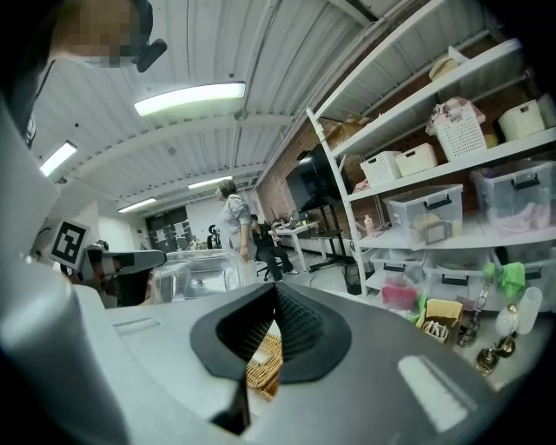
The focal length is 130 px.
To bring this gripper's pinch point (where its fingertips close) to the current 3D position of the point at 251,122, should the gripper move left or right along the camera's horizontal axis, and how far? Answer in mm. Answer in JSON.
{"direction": "left", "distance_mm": 380}

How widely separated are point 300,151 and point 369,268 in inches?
86.87

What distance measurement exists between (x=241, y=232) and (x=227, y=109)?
1.949m

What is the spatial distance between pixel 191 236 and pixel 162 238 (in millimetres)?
1186

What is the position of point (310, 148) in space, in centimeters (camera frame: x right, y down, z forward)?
(61.6, -120.0, 205.7)

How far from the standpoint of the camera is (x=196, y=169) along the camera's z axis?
2.999 metres

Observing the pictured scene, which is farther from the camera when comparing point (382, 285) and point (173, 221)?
point (173, 221)

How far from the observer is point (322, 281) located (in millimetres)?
1610

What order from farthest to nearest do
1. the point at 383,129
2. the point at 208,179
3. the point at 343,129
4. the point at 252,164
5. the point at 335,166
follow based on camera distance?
the point at 252,164 > the point at 208,179 > the point at 335,166 > the point at 343,129 > the point at 383,129

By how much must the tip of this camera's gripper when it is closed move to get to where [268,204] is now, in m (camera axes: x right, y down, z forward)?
(-0.221, -0.523, 4.412)

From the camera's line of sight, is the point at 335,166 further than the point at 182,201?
No

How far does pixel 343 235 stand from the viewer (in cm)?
195.7

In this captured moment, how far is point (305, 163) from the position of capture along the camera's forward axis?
1.661 metres

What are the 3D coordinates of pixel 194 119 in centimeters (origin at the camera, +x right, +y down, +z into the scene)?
(-125.8, -154.8, 158.4)

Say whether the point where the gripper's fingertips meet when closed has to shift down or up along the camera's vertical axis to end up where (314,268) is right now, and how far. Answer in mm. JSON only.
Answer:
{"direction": "down", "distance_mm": 723}

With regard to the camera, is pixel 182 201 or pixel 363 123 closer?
pixel 363 123

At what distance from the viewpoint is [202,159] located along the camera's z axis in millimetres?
2676

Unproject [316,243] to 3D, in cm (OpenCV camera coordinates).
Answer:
(87.2, 53.0, 262.7)

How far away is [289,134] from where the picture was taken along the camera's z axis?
2.260 m

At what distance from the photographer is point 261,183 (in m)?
4.658

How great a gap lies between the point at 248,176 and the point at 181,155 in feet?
7.909

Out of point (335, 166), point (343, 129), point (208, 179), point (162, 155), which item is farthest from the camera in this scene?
point (208, 179)

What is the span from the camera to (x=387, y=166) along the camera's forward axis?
72.3 cm

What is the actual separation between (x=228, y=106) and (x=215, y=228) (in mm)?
2107

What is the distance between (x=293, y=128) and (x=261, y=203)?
3.330m

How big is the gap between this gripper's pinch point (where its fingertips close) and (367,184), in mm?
1199

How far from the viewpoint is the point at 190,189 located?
152.14 inches
